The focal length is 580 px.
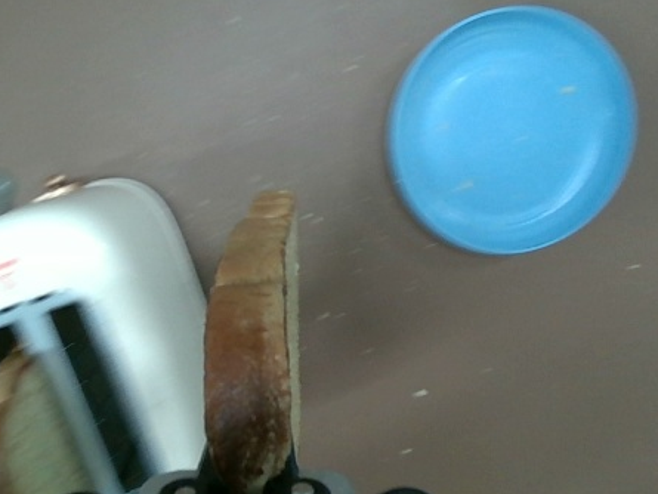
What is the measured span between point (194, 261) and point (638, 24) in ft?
1.392

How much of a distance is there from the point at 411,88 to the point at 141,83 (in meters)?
0.220

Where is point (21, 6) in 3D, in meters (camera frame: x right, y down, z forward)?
(-0.245, -0.191, 0.432)

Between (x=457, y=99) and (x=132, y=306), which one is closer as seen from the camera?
(x=132, y=306)

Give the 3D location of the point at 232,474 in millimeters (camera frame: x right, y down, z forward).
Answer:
(-20, 47, 118)

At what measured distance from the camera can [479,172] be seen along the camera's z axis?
0.493m

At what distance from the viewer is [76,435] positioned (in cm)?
34.0

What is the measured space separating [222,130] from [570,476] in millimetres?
456

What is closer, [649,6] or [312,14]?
[312,14]

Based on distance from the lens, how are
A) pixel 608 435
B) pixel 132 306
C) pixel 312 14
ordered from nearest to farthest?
pixel 132 306 < pixel 312 14 < pixel 608 435

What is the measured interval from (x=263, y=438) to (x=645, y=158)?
1.655 ft

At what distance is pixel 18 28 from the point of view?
1.425ft

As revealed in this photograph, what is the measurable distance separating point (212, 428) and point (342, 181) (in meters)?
0.383

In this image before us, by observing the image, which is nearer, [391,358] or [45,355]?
[45,355]

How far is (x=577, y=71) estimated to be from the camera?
48.1 cm

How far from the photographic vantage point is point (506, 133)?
49.0 cm

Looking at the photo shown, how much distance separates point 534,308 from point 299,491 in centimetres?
45.2

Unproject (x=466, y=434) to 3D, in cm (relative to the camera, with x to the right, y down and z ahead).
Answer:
(12.6, 17.3, 54.5)

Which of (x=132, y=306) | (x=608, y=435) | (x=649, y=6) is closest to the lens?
(x=132, y=306)

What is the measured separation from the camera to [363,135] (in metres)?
0.482

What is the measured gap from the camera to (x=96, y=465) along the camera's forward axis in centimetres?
34.5

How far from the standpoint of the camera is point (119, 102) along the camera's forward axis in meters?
0.454

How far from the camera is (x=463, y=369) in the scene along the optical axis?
1.746 feet
